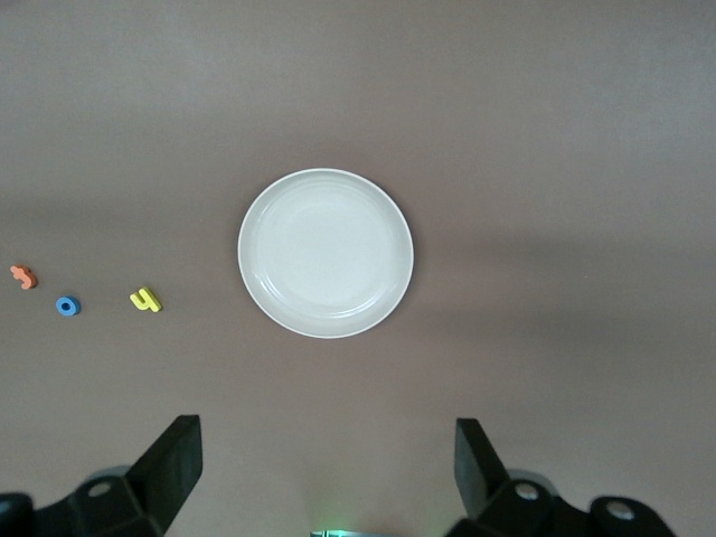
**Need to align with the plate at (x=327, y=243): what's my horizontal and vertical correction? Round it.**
Left 3 cm and up 5 cm.

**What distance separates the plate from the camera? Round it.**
51 cm.

